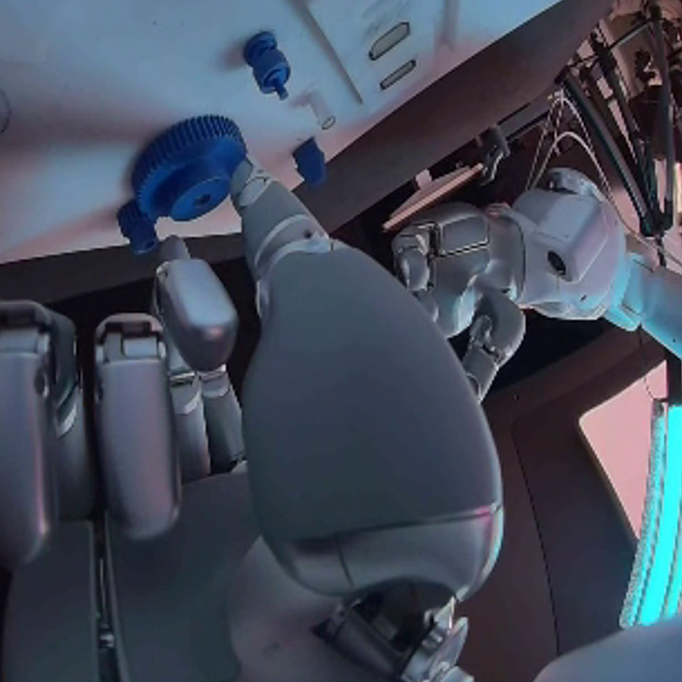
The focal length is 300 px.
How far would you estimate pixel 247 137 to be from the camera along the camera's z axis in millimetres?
141

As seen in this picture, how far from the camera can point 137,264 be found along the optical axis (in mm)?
210

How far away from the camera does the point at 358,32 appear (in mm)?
101

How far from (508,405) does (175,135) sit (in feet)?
9.205

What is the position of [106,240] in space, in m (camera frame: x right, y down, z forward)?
(-0.138, -0.046, 0.137)

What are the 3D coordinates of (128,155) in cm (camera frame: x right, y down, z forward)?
(-8.6, -6.2, 9.3)

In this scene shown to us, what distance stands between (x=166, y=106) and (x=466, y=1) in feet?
0.488

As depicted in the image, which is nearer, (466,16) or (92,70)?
(92,70)

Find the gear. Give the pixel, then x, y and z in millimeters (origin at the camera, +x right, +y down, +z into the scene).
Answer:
[188,166], at (-65, -62, 111)

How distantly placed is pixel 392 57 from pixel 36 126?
6.33 inches

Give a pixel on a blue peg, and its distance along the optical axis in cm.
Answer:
[267,57], 8.6 cm

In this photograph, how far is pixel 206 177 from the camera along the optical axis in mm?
117

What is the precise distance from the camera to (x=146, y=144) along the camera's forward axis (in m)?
0.095

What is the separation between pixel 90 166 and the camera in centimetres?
8.2

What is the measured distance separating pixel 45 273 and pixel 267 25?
0.584 ft

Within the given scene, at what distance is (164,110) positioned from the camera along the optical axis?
86mm

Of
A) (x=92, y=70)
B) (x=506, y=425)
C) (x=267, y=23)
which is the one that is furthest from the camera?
(x=506, y=425)

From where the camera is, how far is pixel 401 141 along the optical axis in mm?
324
